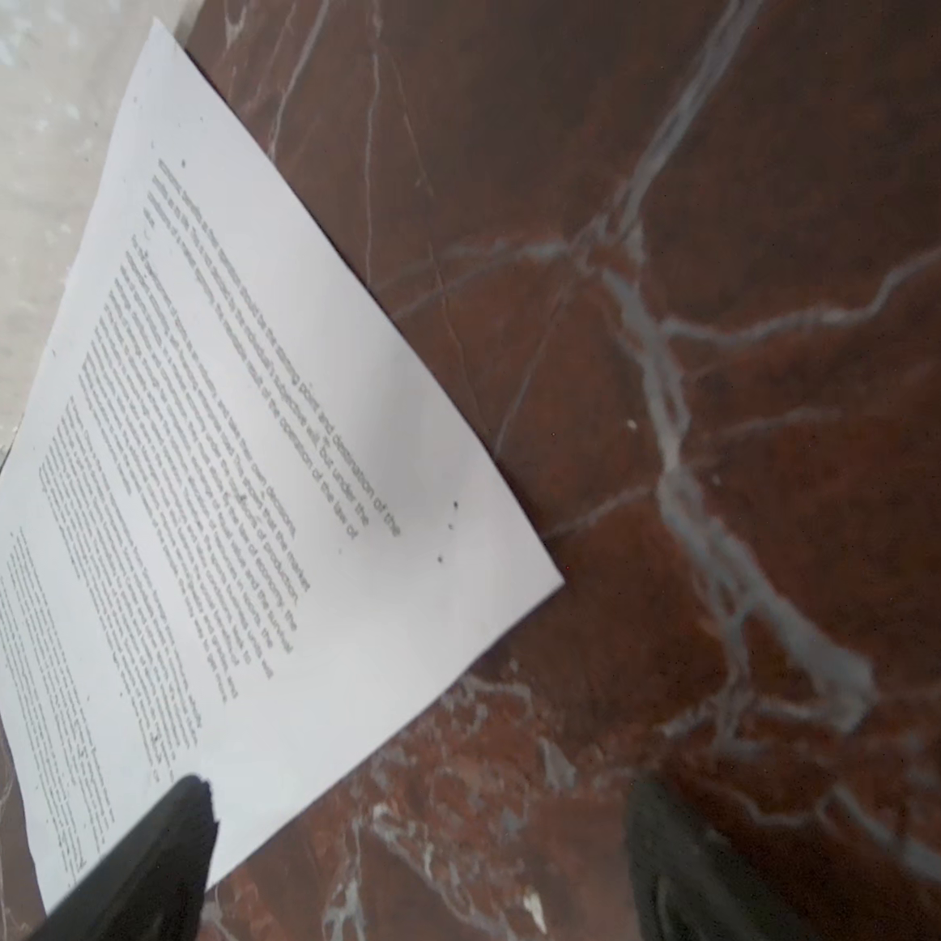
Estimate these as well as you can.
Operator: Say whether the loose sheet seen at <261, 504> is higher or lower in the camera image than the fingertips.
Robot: higher
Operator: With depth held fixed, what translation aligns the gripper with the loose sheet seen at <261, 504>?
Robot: left 1.6 inches; up 0.5 inches
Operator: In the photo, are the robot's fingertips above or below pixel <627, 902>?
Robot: above
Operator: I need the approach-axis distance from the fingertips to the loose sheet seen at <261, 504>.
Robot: 3.0 inches
